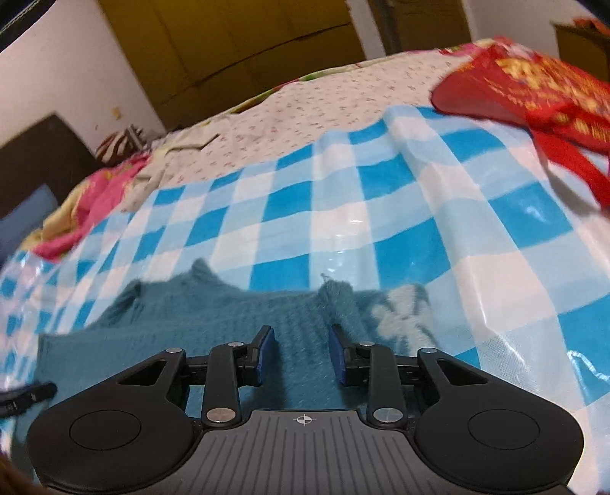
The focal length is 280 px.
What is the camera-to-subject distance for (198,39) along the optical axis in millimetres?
1457

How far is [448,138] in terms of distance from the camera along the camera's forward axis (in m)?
0.25

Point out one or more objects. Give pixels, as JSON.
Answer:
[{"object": "red bag", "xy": [534, 87]}]

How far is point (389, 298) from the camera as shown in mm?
150

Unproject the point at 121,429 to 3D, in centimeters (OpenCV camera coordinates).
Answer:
(-4.0, 3.6, 4.4)

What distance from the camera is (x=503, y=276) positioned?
142mm

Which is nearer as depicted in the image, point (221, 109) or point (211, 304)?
point (211, 304)

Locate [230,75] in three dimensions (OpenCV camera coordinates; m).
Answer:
(-0.554, -1.371, 1.686)

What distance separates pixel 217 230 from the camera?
1.042 feet

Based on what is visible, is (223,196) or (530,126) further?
(223,196)

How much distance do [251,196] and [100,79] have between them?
80.38 inches

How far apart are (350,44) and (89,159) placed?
5.843 feet

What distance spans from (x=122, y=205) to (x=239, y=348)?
0.55 metres

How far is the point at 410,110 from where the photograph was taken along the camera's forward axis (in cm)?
31.2

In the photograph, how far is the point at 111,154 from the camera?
119.4cm

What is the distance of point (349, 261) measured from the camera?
0.727 ft

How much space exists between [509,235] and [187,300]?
25.6 cm

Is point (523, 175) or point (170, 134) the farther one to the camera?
point (170, 134)
